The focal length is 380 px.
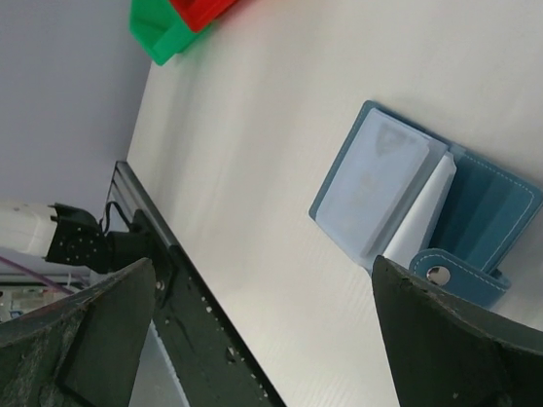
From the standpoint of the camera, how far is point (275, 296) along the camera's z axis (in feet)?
1.15

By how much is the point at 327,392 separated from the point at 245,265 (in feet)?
0.50

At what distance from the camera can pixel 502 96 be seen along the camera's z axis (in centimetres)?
21.4

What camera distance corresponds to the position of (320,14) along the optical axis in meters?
0.35

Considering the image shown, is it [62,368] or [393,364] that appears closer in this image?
[62,368]

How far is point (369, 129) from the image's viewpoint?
10.63 inches

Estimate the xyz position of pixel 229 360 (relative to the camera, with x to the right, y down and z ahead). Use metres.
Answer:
(-0.045, 0.166, 0.396)

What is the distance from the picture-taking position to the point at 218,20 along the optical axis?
51.6cm

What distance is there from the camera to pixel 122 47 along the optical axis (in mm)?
736

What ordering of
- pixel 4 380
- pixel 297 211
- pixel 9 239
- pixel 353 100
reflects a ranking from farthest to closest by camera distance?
1. pixel 9 239
2. pixel 297 211
3. pixel 353 100
4. pixel 4 380

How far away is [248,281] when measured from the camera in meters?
0.39

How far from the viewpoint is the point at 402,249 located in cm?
23.9

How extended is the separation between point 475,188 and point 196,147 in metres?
0.39

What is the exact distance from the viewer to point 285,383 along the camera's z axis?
32.5 cm

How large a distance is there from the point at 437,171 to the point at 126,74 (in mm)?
699

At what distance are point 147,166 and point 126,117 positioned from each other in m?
0.18

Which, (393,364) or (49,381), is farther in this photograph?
(393,364)

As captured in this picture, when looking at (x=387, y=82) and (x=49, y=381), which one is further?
(x=387, y=82)

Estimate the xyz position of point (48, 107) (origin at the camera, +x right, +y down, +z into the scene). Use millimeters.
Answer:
(-417, -179, 715)

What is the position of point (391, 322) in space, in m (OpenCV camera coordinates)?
(0.040, 0.040, 0.126)

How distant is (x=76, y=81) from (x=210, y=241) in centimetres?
47.9

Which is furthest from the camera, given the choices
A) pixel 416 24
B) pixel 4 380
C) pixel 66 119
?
pixel 66 119

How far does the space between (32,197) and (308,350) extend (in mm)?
701
